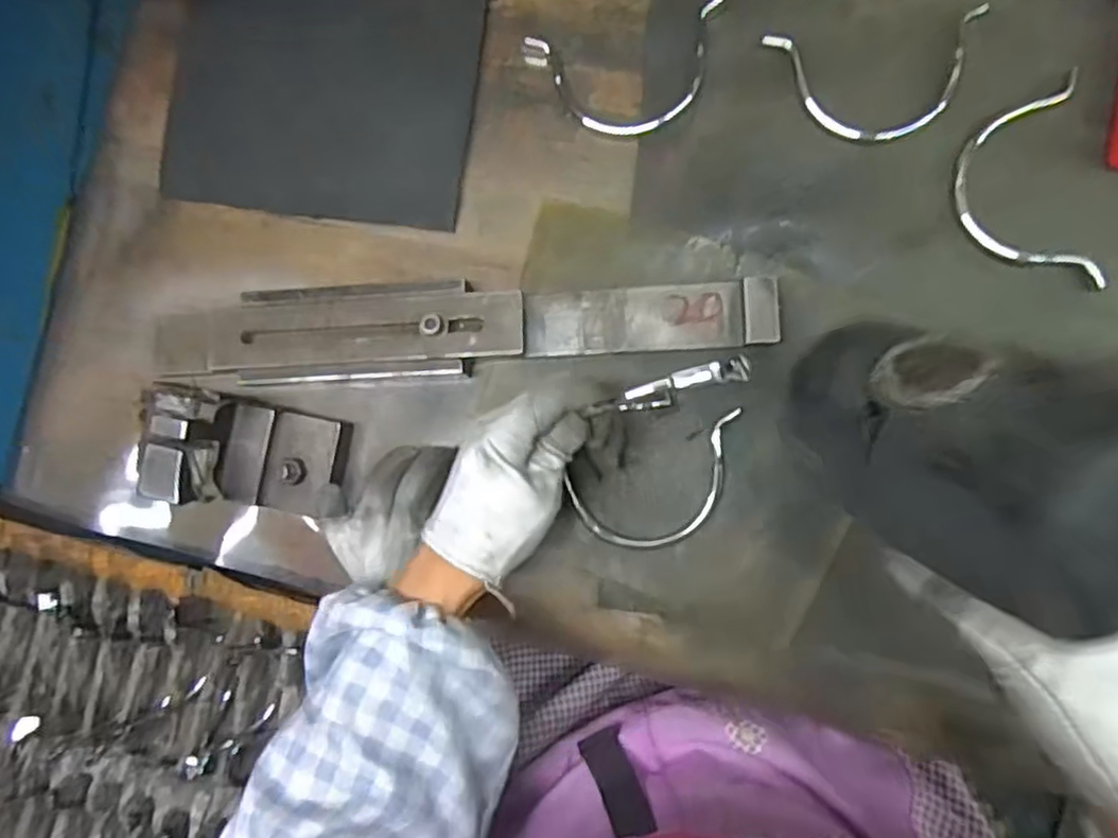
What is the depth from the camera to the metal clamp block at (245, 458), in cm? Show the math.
Edges: (140, 436), (344, 473)
True size across the view ~ 12.4 cm
Apparent size = sqrt((344 - 140)**2 + (473 - 436)**2) = 207 px
Focal length ~ 720 px
Depth = focal length * true size / apparent size = 720 * 12.4 / 207 = 43.1 cm
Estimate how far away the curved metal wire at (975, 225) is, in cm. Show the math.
Edges: (1072, 69), (1102, 290)
True size across the view ~ 12.8 cm
Apparent size = sqrt((1102 - 1072)**2 + (290 - 69)**2) = 223 px
Depth = focal length * true size / apparent size = 720 * 12.8 / 223 = 41.3 cm
